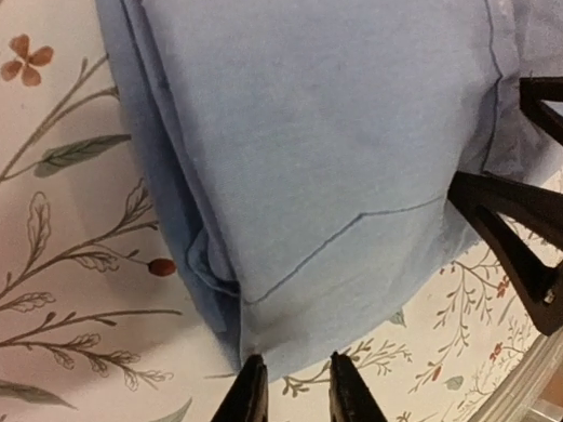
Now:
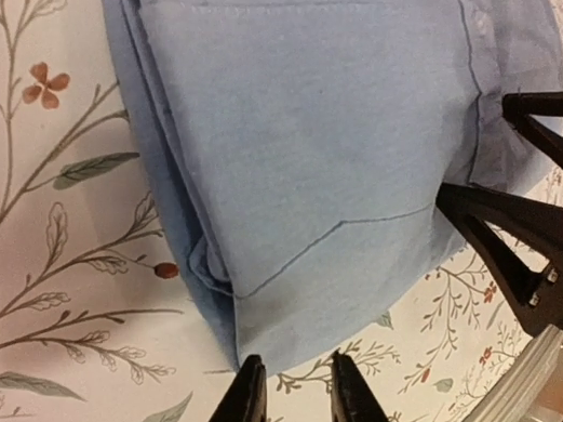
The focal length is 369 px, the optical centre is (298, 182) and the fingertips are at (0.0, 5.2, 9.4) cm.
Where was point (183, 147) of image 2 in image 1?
[183, 127]
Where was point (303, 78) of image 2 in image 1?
[320, 52]
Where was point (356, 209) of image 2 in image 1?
[376, 200]
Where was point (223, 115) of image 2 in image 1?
[231, 90]
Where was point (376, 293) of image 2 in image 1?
[390, 290]
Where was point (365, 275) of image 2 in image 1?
[380, 271]
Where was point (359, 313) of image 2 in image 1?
[372, 311]
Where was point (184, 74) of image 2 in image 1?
[184, 41]
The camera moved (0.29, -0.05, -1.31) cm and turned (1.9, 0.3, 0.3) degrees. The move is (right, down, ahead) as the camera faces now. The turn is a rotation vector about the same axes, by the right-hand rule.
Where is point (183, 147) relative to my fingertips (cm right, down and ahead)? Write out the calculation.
Match in image 1: (183, 127)
Lens distortion: small
With the camera's turn undone = (183, 127) rotated by (-1.9, -0.3, -0.3) degrees = (181, 140)
Shift in y = 140 − 147 = -7 px, too small to triangulate
Estimated depth ≈ 9.6 cm
Right of the camera = (x − centre x) × depth ÷ focal length = (183 − 298) × 9.6 ÷ 369 = -3.0 cm
Down from the camera = (y − centre y) × depth ÷ focal length = (147 − 182) × 9.6 ÷ 369 = -0.9 cm
Offset = (right, down, depth) − fingertips = (-3.0, -0.9, 9.6) − (0.0, 5.2, 9.4) = (-3.0, -6.1, 0.2) cm
Is that point where the fingertips would close? no
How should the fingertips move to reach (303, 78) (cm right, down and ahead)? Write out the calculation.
Match in image 1: (320, 52)
Lens distortion: too large to triangulate
Estimated depth ≈ 11.3 cm
Right of the camera = (x − centre x) × depth ÷ focal length = (303 − 298) × 11.3 ÷ 369 = 0.2 cm
Down from the camera = (y − centre y) × depth ÷ focal length = (78 − 182) × 11.3 ÷ 369 = -3.2 cm
Offset = (right, down, depth) − fingertips = (0.2, -3.2, 11.3) − (0.0, 5.2, 9.4) = (0.2, -8.4, 1.9) cm
Is that point where the fingertips would close? no
